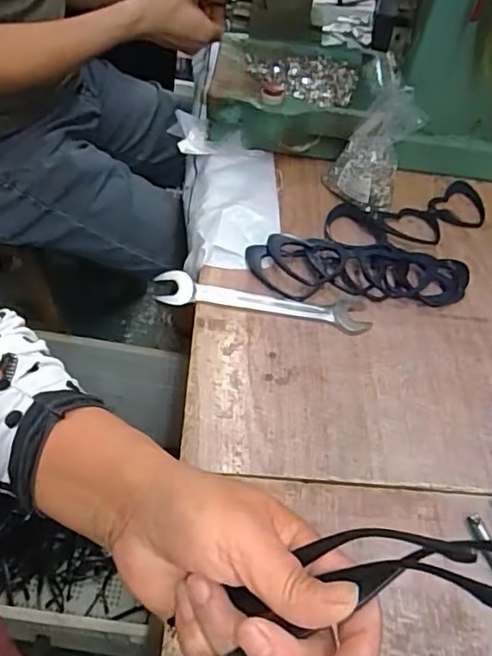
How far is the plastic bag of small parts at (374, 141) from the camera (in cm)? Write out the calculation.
Edge pixels: (392, 57), (332, 192)
True size across the view ~ 14.4 cm
Apparent size = sqrt((392 - 332)**2 + (192 - 57)**2) = 148 px
Focal length ~ 570 px
Distance = focal length * true size / apparent size = 570 * 14.4 / 148 = 55.5 cm
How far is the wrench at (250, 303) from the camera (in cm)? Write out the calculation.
Edge pixels: (156, 295), (368, 329)
True size across the view ~ 18.0 cm
Apparent size = sqrt((368 - 156)**2 + (329 - 295)**2) = 215 px
Distance = focal length * true size / apparent size = 570 * 18.0 / 215 = 47.7 cm
